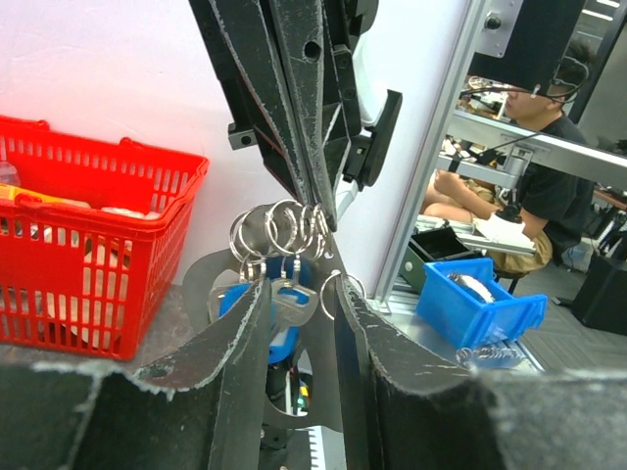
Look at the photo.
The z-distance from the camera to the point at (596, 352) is 260 centimeters.
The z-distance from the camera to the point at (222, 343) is 9 centimeters.
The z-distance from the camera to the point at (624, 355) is 265 centimeters.
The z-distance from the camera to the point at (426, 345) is 80 centimeters.
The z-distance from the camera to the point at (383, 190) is 83 centimeters.
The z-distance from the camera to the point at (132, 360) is 60 centimeters.
